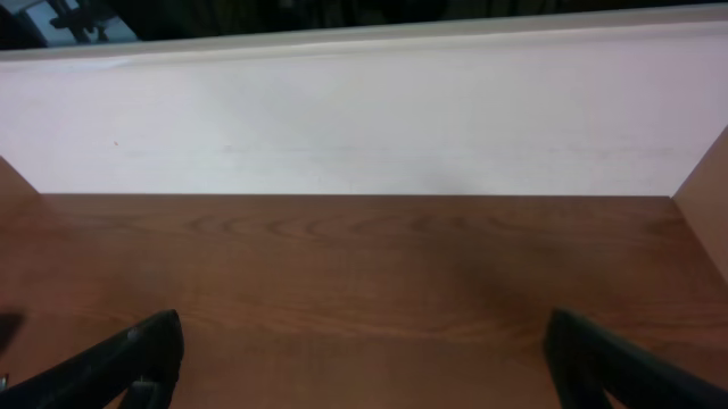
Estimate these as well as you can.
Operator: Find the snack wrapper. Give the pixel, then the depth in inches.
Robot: I can't see the snack wrapper here.
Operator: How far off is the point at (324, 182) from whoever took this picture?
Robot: The point at (324, 182) appears at a camera distance of 35 inches.
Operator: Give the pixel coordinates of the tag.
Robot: I can't find the tag in this picture.
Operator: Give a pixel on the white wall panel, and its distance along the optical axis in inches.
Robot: (364, 125), 30 inches
